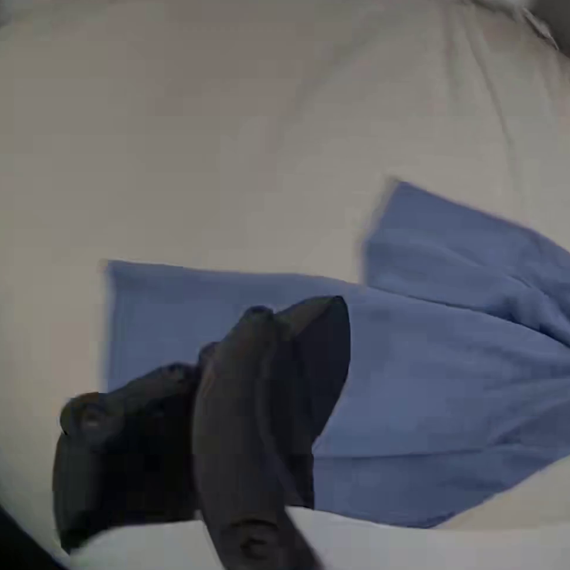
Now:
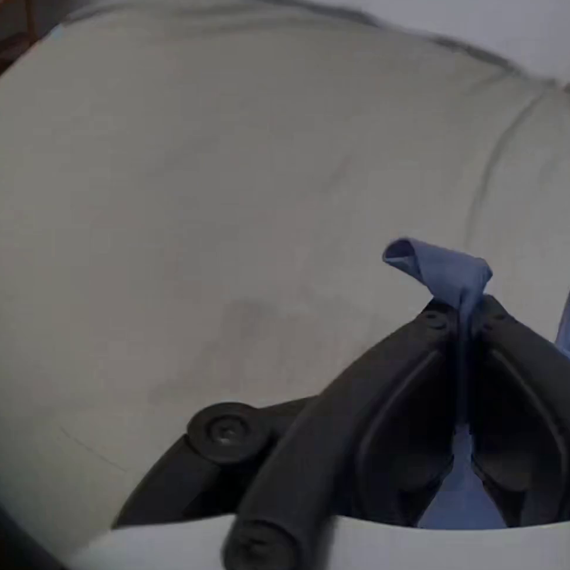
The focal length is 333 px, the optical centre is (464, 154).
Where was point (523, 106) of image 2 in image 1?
[383, 17]
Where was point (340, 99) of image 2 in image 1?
[179, 41]
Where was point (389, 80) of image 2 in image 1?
[234, 14]
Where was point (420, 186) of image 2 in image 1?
[234, 101]
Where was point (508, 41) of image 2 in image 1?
out of view
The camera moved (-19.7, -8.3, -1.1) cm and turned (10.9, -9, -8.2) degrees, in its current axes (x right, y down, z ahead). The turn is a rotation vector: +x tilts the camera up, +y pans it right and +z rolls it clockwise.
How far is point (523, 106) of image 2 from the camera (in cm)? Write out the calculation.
Same point in image 1: (383, 17)
Lens distortion: too large to triangulate
Depth ≈ 89.1 cm
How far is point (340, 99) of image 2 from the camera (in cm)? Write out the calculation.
Same point in image 1: (179, 41)
Lens distortion: too large to triangulate
Depth ≈ 56.9 cm
